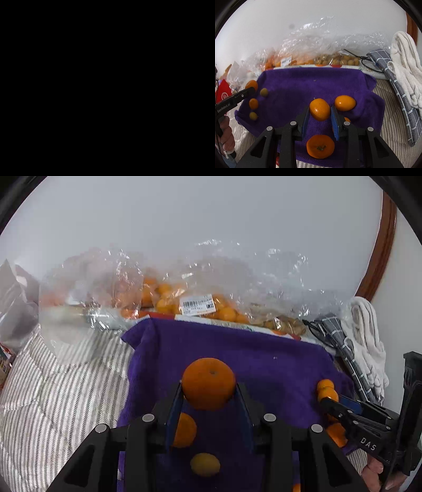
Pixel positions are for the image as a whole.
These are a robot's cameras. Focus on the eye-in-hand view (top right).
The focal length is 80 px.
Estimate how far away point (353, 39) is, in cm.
18.4
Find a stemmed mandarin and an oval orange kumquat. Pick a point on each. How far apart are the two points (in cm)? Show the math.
Stemmed mandarin: at (320, 146), depth ≈ 8.4 cm
Oval orange kumquat: at (319, 110), depth ≈ 11.2 cm
Difference across the image ≈ 4.6 cm
Depth difference = 11.2 − 8.4 = 2.8 cm
Distance = √(difference across the image² + depth difference²) = √(4.6² + 2.8²) = 5.4 cm
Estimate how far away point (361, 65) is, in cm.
22.4
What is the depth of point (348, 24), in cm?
20.4
